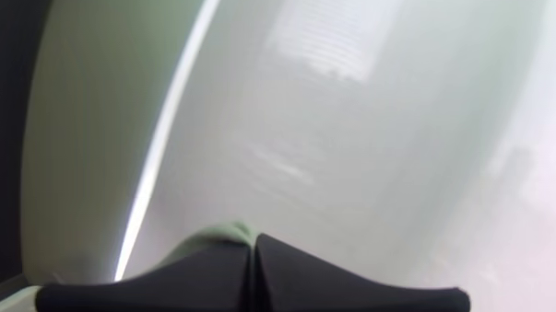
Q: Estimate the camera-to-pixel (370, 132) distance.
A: ~51 cm
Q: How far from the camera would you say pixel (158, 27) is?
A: ~59 cm
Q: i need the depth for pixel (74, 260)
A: ~83 cm
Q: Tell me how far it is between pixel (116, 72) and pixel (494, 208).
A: ~82 cm
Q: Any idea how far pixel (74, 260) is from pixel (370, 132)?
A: ~94 cm
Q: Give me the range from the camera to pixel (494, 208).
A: ~46 cm
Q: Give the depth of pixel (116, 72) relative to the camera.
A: ~65 cm
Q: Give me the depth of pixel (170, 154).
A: ~63 cm
